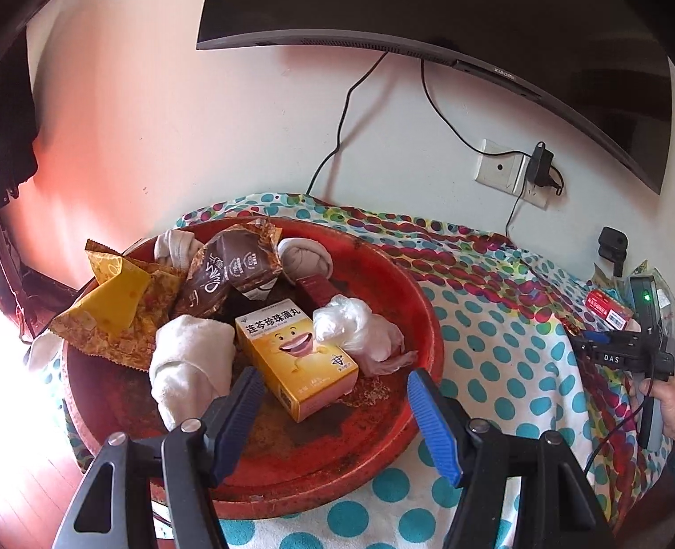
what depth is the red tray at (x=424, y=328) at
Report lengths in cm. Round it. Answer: 22 centimetres
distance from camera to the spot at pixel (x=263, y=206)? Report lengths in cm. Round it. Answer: 46 centimetres
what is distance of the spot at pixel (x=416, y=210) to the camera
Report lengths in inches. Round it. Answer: 19 inches
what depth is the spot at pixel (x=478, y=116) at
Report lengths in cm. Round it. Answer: 38 centimetres
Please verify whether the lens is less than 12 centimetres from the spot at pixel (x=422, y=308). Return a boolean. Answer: false
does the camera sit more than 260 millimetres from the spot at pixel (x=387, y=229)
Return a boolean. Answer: true
